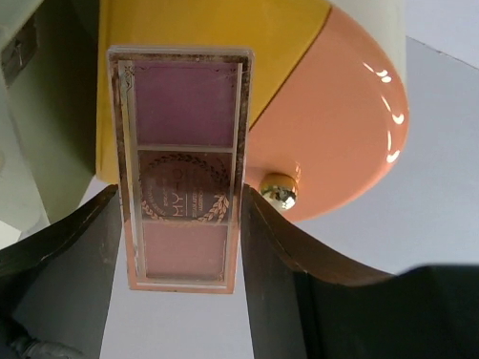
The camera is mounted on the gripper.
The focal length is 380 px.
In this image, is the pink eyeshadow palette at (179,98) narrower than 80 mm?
Yes
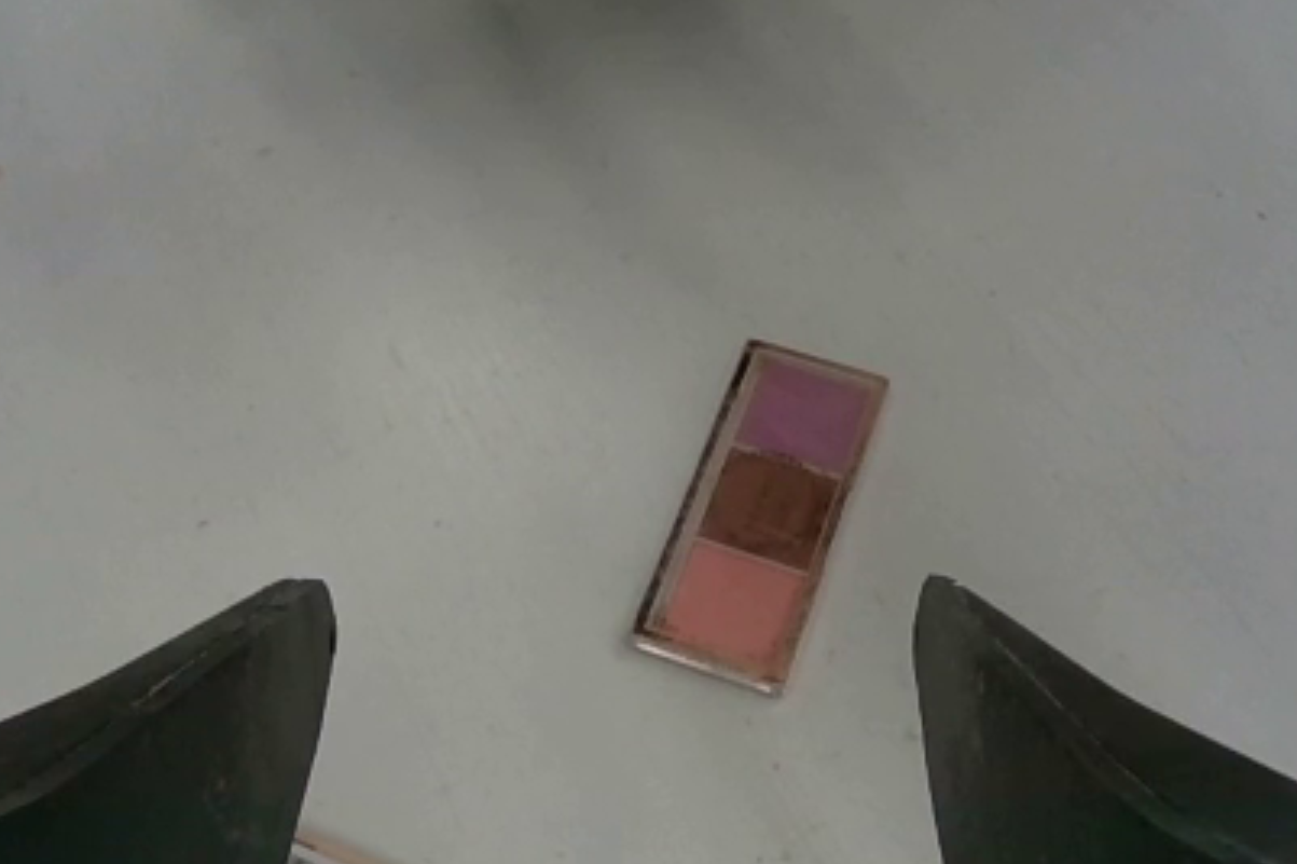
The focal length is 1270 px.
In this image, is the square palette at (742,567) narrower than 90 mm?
Yes
